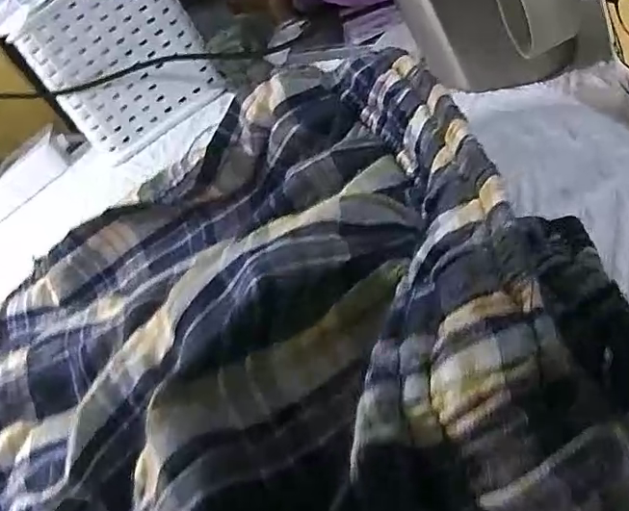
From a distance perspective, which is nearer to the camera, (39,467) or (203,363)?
(203,363)

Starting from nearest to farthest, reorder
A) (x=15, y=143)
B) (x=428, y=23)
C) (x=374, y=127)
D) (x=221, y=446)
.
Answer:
(x=221, y=446)
(x=374, y=127)
(x=428, y=23)
(x=15, y=143)

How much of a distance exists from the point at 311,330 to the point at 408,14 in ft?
0.565

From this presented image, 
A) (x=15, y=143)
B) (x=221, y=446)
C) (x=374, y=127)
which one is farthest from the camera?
(x=15, y=143)

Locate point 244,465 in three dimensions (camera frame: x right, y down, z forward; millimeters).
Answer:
(-13, 37, 99)

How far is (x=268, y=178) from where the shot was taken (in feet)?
0.609

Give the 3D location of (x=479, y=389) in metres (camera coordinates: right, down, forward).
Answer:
(0.024, 0.019, 0.081)

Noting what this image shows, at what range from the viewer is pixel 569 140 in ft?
0.629

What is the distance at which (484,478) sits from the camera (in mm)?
76

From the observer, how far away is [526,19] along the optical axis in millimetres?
188

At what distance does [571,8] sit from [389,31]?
12.8 centimetres

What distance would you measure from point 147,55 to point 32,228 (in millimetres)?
138

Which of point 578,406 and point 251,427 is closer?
point 578,406

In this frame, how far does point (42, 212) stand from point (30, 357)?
21.7 centimetres

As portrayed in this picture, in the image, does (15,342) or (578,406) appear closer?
(578,406)

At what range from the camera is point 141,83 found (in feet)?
1.126

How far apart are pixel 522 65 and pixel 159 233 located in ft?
0.511

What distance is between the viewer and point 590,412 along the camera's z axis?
7.5 cm

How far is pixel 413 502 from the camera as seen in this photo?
0.264 feet

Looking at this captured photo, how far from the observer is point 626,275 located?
143 millimetres

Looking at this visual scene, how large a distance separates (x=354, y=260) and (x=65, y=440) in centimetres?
11.2

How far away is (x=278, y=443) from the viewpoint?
0.103m

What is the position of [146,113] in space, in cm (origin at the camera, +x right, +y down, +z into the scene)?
(-10.4, -9.0, 35.3)
